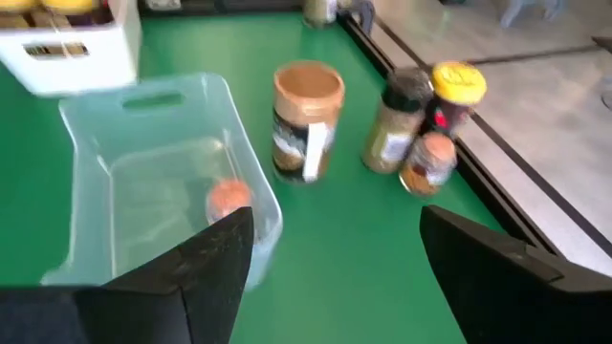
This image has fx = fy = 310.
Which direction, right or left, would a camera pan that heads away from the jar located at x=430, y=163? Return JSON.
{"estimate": "left"}
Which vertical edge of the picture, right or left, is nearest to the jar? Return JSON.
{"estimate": "right"}
